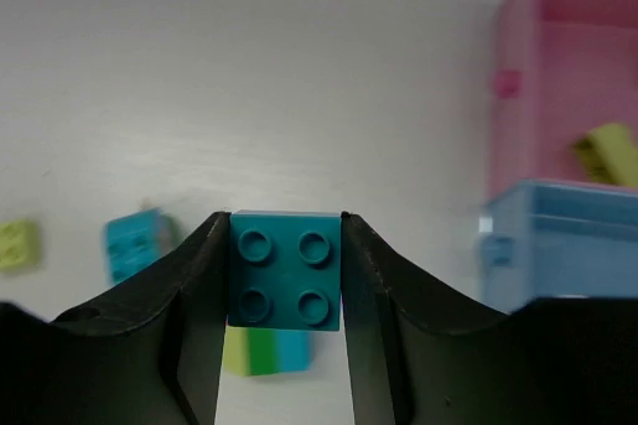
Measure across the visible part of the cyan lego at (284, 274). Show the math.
Real size ≈ 3.1 cm
Opposite edges: (283, 329), (286, 214)
Size in pixels = sqrt((286 - 283)^2 + (329 - 214)^2) = 115 px
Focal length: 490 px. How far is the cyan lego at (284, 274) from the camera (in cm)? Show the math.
Depth = focal length * real size / size in pixels = 490 * 3.1 / 115 = 13.2 cm
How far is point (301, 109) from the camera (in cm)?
35.9
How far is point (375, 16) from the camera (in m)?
0.373
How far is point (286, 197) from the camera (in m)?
0.343
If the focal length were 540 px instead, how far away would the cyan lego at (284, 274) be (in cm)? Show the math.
Depth = focal length * real size / size in pixels = 540 * 3.1 / 115 = 14.6 cm
